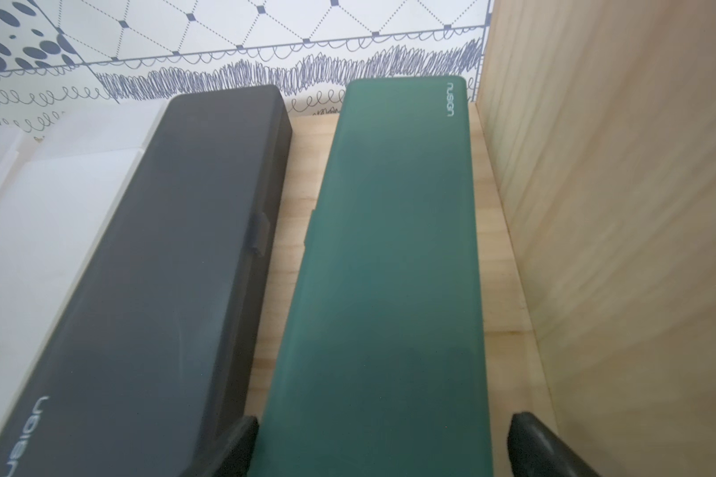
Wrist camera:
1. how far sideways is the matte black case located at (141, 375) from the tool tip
Left: 81 millimetres
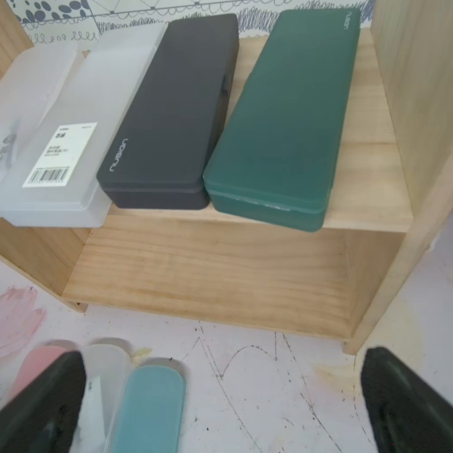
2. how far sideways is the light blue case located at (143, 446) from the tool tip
Left: 87 millimetres
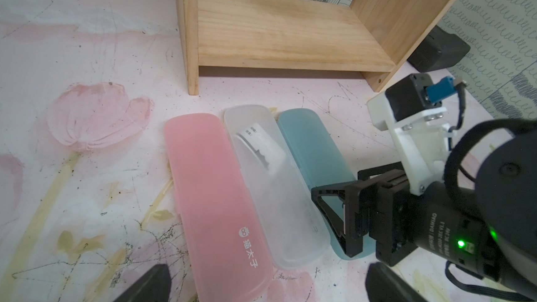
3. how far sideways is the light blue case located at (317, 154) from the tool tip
Right: 71 millimetres
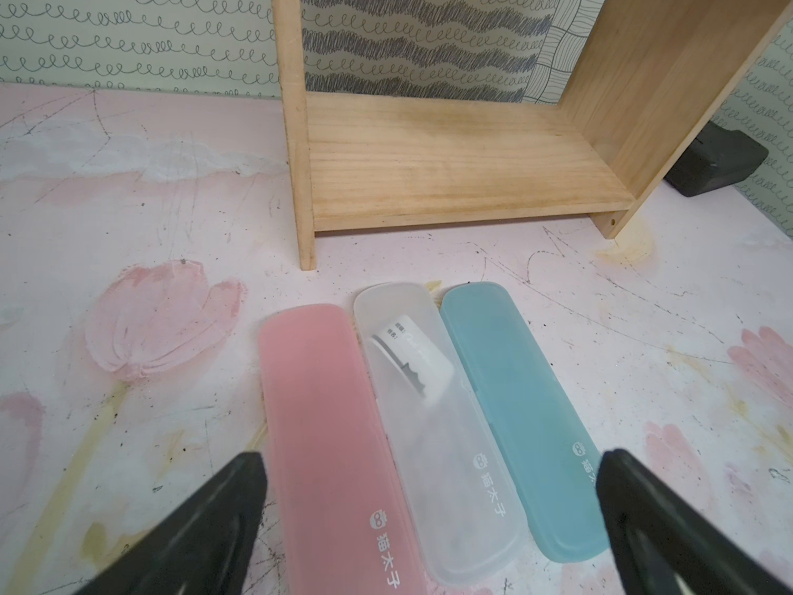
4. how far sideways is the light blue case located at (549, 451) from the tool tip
Right: 90 millimetres
